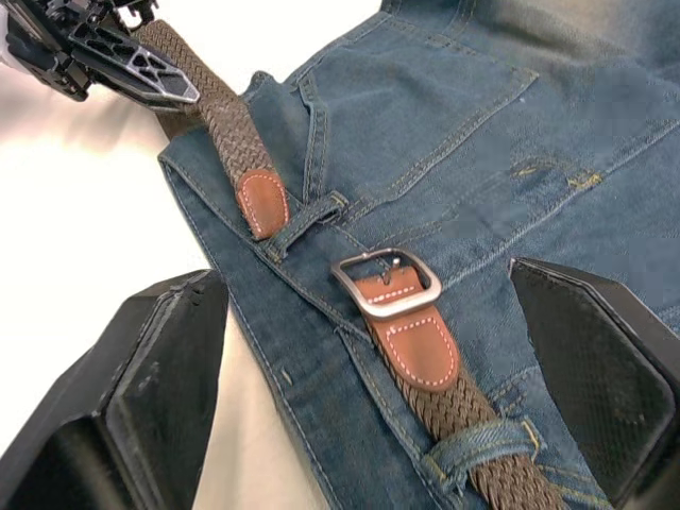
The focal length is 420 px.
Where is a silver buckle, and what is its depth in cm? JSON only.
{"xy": [414, 302], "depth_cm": 18.3}
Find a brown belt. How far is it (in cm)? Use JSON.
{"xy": [414, 340], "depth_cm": 17.6}
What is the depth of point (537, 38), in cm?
32.3
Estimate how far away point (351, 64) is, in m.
0.34
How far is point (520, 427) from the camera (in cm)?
15.5
